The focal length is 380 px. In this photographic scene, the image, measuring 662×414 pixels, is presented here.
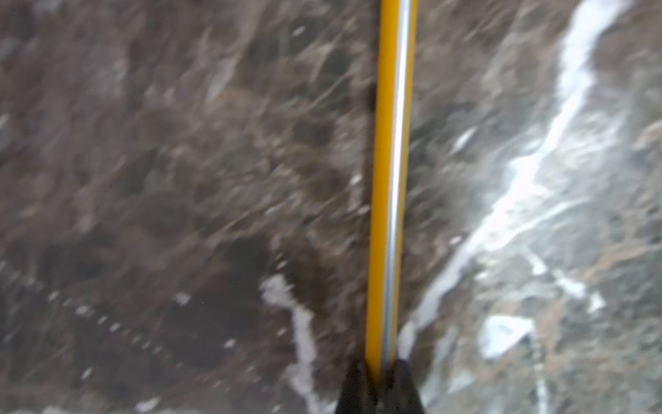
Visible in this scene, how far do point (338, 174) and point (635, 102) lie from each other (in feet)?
0.22

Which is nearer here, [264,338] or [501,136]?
[501,136]

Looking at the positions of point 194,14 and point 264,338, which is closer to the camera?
point 194,14

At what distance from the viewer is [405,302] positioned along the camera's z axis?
0.311 feet

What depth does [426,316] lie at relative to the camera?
95mm

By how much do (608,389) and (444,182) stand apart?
2.71 inches

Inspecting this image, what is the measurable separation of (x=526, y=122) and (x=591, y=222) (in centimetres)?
2.8

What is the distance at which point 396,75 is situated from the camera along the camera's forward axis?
0.251ft

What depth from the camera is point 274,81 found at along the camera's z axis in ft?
0.27

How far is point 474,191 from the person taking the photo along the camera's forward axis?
8.4cm

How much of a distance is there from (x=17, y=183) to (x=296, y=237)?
6.5 cm

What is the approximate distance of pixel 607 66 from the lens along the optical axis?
2.85 inches

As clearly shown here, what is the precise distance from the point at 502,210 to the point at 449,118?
2.4cm

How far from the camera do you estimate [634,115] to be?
0.07 m

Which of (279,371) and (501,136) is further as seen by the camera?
(279,371)

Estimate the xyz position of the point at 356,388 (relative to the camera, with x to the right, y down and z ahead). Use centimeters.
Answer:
(0.6, 3.6, 8.6)

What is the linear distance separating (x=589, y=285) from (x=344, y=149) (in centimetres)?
6.7

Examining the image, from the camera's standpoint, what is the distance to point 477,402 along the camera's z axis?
3.97 inches

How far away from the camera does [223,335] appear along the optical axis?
0.340 ft

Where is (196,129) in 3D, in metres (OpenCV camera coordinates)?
(-0.030, -0.017, 0.088)

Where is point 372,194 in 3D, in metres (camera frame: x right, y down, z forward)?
(0.010, -0.003, 0.088)
